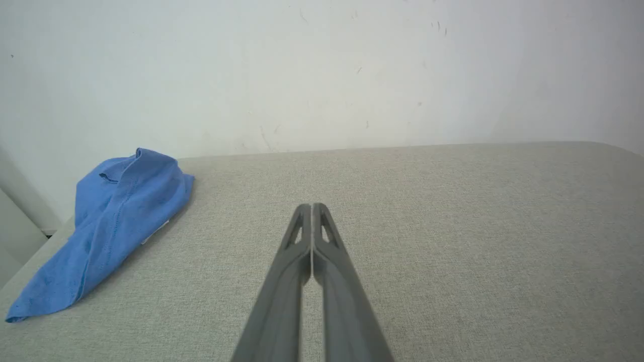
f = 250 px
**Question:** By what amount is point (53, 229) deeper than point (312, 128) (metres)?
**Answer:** Approximately 0.186 m.

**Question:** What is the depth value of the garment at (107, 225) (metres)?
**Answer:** Approximately 0.271 m.

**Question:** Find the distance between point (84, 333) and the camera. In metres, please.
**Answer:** Approximately 0.218 m.

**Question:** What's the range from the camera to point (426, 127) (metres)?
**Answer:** Approximately 0.646 m.

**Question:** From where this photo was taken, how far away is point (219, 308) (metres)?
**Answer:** Approximately 0.229 m.

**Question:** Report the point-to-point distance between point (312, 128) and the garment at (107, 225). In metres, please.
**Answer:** Approximately 0.463 m.

